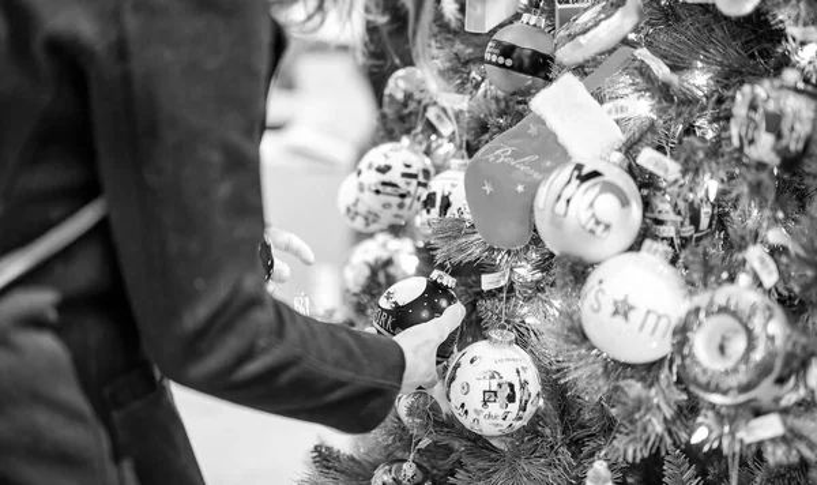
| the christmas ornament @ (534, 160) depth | 4 ft |
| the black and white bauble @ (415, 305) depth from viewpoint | 4 ft |
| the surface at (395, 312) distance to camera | 4 ft |
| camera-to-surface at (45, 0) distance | 3 ft |
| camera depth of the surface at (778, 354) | 3 ft |
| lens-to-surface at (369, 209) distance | 5 ft |
